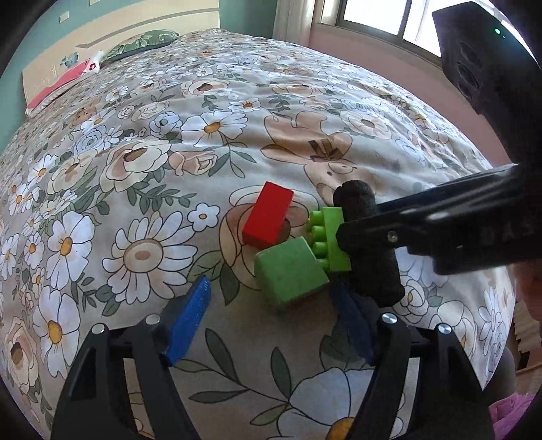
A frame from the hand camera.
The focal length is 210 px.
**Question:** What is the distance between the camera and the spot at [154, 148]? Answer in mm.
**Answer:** 189 mm

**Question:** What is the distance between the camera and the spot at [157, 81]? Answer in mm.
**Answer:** 325 mm

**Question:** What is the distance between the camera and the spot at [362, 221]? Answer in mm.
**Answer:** 103 mm

